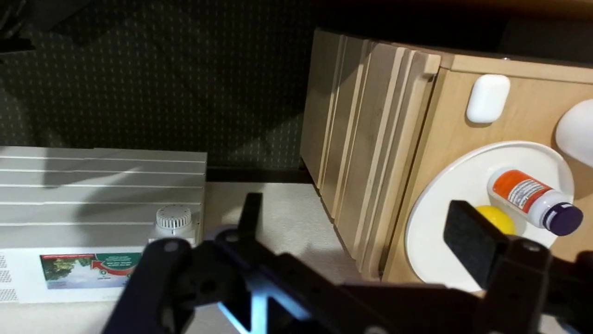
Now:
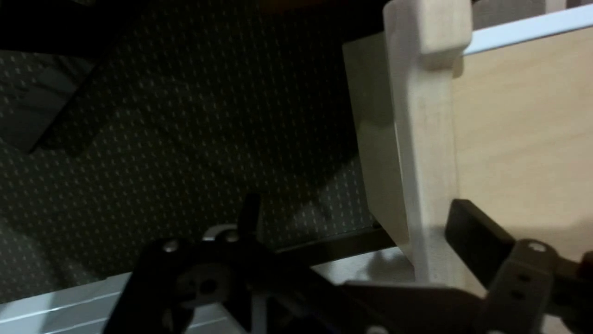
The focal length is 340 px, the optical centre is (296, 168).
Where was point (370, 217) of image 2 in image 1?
[299, 161]
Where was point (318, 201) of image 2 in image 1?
[265, 139]
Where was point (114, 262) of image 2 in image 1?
[89, 142]
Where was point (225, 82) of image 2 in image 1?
[220, 26]
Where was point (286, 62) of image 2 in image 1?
[270, 27]
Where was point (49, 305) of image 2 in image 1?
[45, 155]
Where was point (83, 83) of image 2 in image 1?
out of view
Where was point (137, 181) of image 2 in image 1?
[127, 82]
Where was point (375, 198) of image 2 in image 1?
[306, 144]
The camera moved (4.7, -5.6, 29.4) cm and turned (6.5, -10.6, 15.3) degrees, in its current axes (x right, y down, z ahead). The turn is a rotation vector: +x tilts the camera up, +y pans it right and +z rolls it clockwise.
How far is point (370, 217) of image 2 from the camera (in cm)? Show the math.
In image 1: (299, 161)
Lens distortion: small
Corrected for the turn = (299, 161) rotated by (-6.5, 10.6, -15.3) degrees = (365, 190)
Shift in y = 190 - 217 = -27 px
Pixels from centre = 190 - 168 = 22 px
Depth = (focal length · move down - pixels from centre · move ahead) / shift = (340 · (-5.6) - 22 · 29.4) / (-27) = (-1904 - 646.8) / (-27) = -2550.8 / (-27) = 94.5 cm
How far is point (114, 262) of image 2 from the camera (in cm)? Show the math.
In image 1: (89, 142)
Lens distortion: small
Corrected for the turn = (89, 142) rotated by (-6.5, 10.6, -15.3) degrees = (171, 224)
Shift in x = 171 - 114 = 57 px
Pixels from centre = 171 - 296 = -125 px
Depth = (focal length · move right - pixels from centre · move ahead) / shift = (340 · 4.7 - (-125) · 29.4) / 57 = (1598 - (-3675)) / 57 = 5273 / 57 = 92.5 cm
